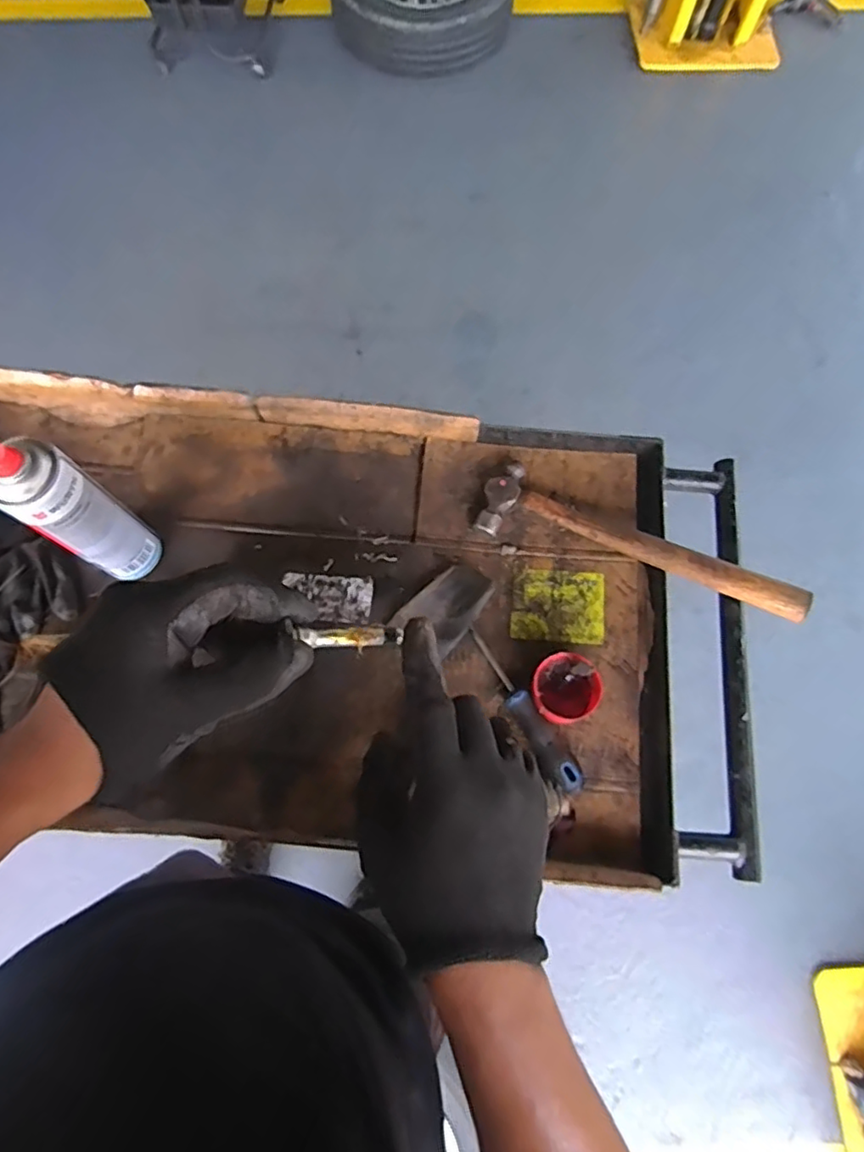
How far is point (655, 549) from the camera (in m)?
0.626
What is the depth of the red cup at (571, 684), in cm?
60.7
